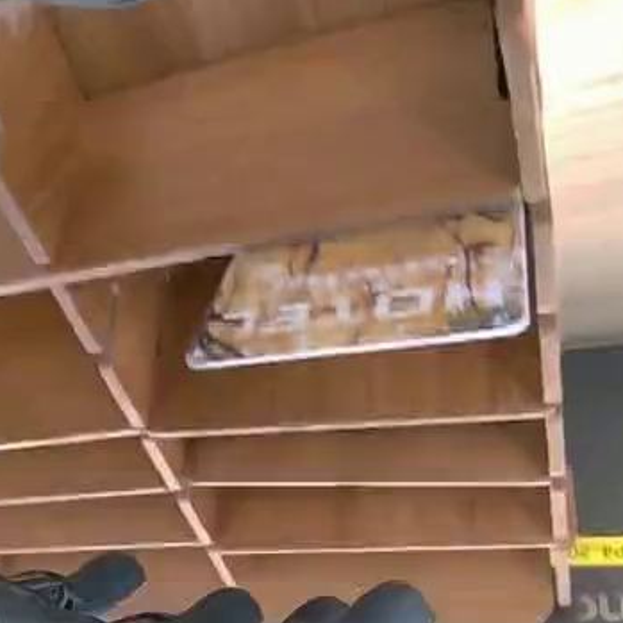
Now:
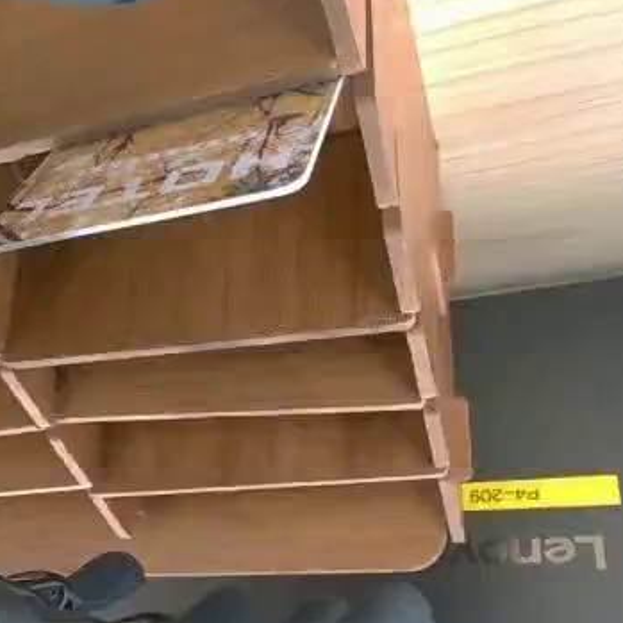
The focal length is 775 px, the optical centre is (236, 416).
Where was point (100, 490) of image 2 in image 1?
[220, 547]
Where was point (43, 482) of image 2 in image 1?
[162, 538]
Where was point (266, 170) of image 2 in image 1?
[483, 306]
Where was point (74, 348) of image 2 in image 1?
[216, 422]
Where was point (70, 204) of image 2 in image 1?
[282, 321]
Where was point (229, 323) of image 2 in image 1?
[372, 405]
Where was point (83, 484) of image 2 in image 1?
[203, 541]
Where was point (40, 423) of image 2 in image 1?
[171, 486]
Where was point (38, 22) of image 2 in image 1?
[211, 130]
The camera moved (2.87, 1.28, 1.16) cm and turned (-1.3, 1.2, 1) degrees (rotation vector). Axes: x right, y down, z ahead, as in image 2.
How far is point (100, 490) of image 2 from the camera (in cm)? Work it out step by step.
Match in image 1: (220, 547)
Lens distortion: small
With the camera's turn undone = (220, 547) rotated by (1.3, -1.2, -1) degrees = (206, 529)
Disparity in x = 206 - 100 = 106 px
Pixels from centre = 206 - 236 = -30 px
Depth = (focal length · move right - pixels from centre · move ahead) / disparity = (775 · 2.87 - (-30) · 1.16) / 106 = (2224.25 - (-34.8)) / 106 = 2259.05 / 106 = 21.3 cm
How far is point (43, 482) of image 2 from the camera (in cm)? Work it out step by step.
Match in image 1: (162, 538)
Lens distortion: small
With the camera's turn undone = (162, 538) rotated by (1.3, -1.2, -1) degrees = (148, 522)
Disparity in x = 148 - 43 = 105 px
Pixels from centre = 148 - 236 = -88 px
Depth = (focal length · move right - pixels from centre · move ahead) / disparity = (775 · 2.87 - (-88) · 1.16) / 105 = (2224.25 - (-102.08)) / 105 = 2326.33 / 105 = 22.2 cm
